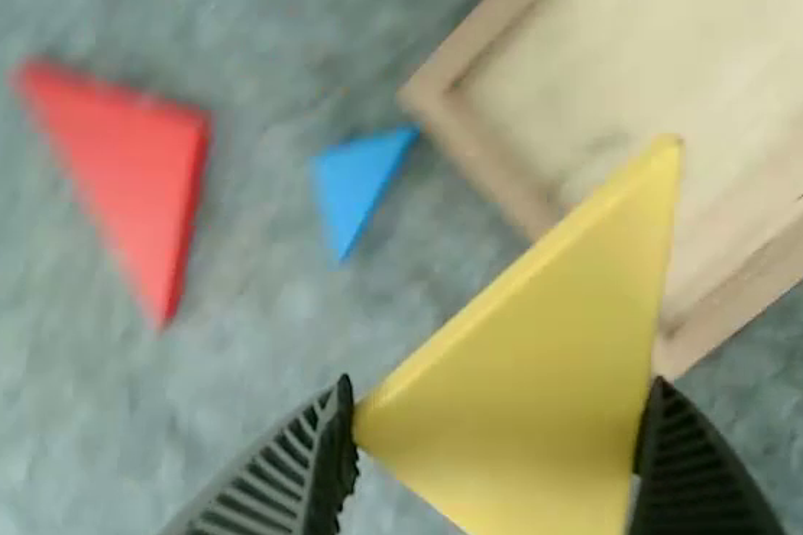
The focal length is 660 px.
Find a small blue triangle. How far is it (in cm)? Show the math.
Pixel: (353, 172)
Edge pixels: (316, 158), (381, 195)
Size in the image = √((381 - 316)² + (195 - 158)²) = 75 px
Real size ≈ 2.2 cm
Distance from the camera = focal length · real size / size in the image = 660 · 2.2 / 75 = 19.4 cm
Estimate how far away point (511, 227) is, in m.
0.189
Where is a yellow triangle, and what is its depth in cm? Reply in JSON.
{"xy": [505, 420], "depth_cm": 10.8}
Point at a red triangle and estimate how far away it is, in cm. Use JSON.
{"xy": [132, 148], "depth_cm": 19.9}
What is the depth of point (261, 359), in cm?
21.2
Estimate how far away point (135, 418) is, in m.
0.225
